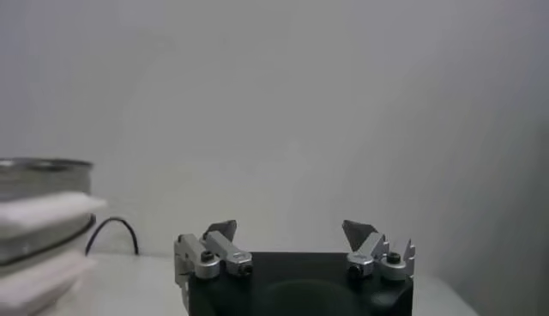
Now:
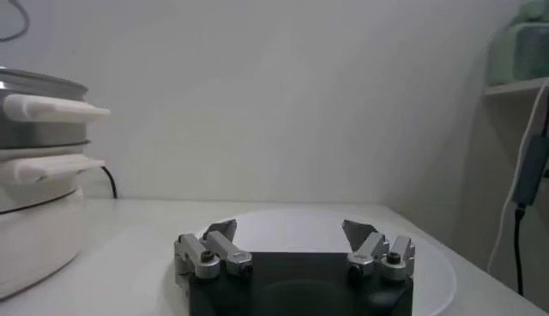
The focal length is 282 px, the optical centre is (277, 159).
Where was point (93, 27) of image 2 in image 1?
[122, 79]
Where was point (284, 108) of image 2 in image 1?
[318, 161]
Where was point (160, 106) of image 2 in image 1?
[185, 158]
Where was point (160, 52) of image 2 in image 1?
[186, 103]
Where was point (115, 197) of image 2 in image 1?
[136, 254]
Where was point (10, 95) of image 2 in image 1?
out of view
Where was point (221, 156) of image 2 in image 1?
[248, 213]
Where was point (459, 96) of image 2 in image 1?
[538, 145]
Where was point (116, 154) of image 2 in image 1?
[139, 209]
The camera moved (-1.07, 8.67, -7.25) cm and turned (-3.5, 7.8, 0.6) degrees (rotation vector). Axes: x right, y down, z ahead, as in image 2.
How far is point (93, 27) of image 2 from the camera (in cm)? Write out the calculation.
In image 1: (122, 79)
Lens distortion: small
With the camera's turn undone = (122, 79) rotated by (3.5, -7.8, -0.6) degrees = (63, 54)
Shift in x = 63 − 93 = -30 px
Pixels from centre = 63 − 277 = -214 px
Depth = (focal length × move right − pixels from centre × move ahead) / shift = (282 × (-1.07) − (-214) × (-7.25)) / (-30) = (-301.74 − 1551.5) / (-30) = -1853.24 / (-30) = 61.8 cm
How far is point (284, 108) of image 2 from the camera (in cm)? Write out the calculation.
In image 1: (318, 161)
Lens distortion: small
With the camera's turn undone = (318, 161) rotated by (3.5, -7.8, -0.6) degrees = (279, 144)
Shift in y = 144 − 108 = 36 px
Pixels from centre = 144 − 159 = -15 px
Depth = (focal length × move down − pixels from centre × move ahead) / shift = (282 × 8.67 − (-15) × (-7.25)) / 36 = (2444.94 − 108.75) / 36 = 2336.19 / 36 = 64.9 cm
